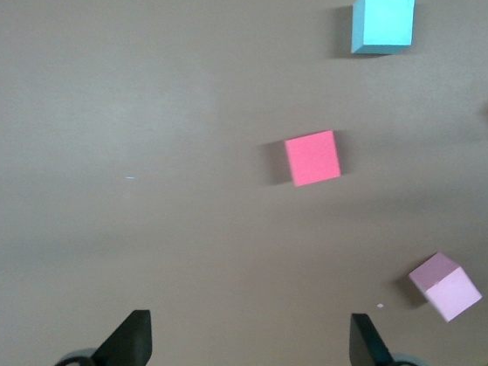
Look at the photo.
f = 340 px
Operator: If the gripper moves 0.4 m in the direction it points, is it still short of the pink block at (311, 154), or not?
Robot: Nope
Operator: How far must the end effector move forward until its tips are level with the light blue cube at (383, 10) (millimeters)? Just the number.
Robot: 256
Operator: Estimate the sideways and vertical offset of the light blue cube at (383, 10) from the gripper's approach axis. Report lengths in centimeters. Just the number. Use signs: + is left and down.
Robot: (-14.1, -26.6)
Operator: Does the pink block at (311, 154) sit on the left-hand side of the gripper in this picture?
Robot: Nope
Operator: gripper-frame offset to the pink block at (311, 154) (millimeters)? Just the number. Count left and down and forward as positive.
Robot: (-59, -99, 276)
